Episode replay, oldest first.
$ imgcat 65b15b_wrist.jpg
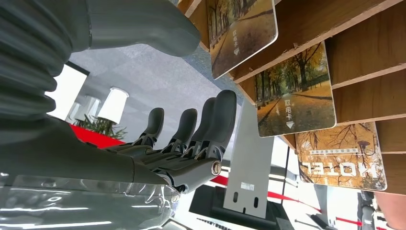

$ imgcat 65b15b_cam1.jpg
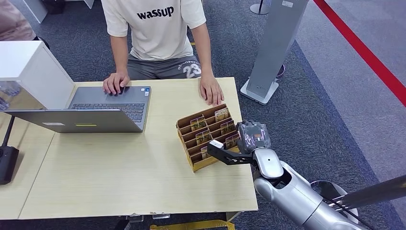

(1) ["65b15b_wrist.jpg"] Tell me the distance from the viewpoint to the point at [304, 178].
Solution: 14.3cm, roughly.
